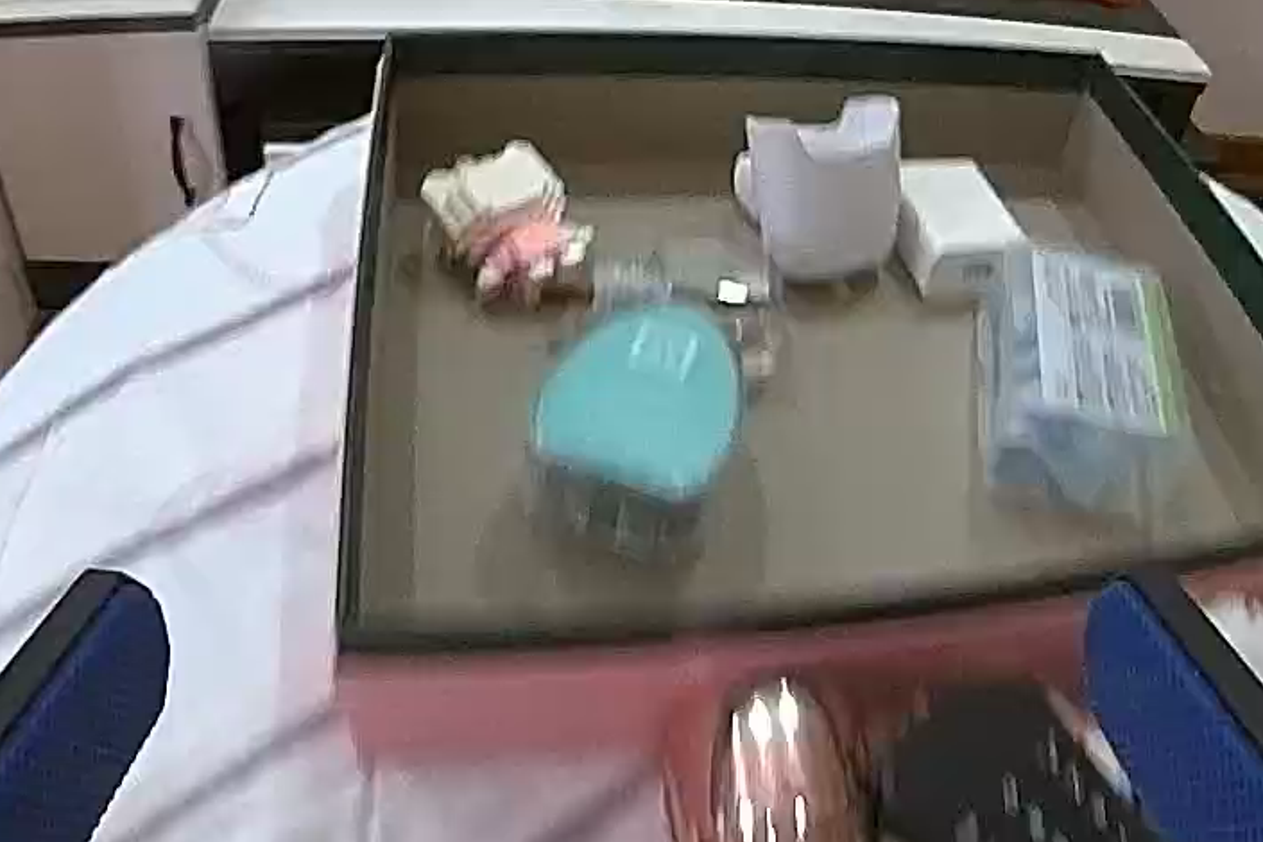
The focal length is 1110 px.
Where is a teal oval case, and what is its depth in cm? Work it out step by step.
Pixel: (638, 409)
Endpoints: (554, 370), (737, 420)
Size in pixels = sqrt((737 - 554)^2 + (420 - 370)^2) = 190 px
Actual size ≈ 5.0 cm
Depth = focal length * actual size / size in pixels = 1110 * 5.0 / 190 = 29.2 cm
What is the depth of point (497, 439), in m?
0.31
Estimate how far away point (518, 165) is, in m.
0.36
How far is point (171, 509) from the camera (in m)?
0.28
